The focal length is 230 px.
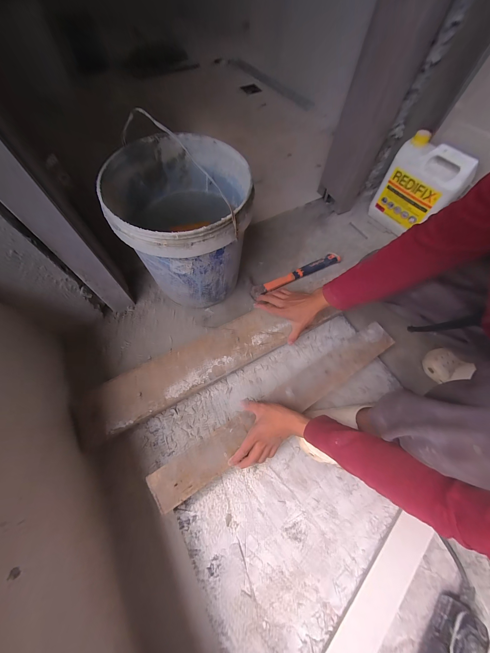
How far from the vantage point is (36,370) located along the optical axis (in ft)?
1.643

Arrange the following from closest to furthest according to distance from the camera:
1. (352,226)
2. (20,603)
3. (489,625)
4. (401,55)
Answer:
(20,603) < (489,625) < (401,55) < (352,226)

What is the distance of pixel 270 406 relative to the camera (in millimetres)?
477

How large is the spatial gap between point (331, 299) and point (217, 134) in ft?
3.282

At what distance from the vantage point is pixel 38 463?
0.400 m

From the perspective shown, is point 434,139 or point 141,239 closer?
point 141,239

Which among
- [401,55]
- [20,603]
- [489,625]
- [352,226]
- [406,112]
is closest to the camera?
[20,603]

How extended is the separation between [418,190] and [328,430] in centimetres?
74.8

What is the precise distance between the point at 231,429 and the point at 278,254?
576mm

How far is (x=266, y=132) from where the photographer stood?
3.466ft

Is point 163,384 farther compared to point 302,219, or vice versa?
point 302,219

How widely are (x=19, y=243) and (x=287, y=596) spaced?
0.789m

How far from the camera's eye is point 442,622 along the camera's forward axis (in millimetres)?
388

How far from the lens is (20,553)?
29.5 centimetres

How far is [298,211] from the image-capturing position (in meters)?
0.877

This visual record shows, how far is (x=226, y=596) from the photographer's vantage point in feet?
1.395

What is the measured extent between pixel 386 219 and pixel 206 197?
0.653 meters

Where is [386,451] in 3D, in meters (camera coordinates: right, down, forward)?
(0.214, 0.187, 0.345)

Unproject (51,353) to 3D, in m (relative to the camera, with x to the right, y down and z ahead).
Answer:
(-0.444, 0.061, 0.538)

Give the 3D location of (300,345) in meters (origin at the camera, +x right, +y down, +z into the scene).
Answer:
(0.156, 0.053, 0.640)

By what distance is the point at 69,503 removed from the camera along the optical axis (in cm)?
40.4

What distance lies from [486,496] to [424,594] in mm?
407
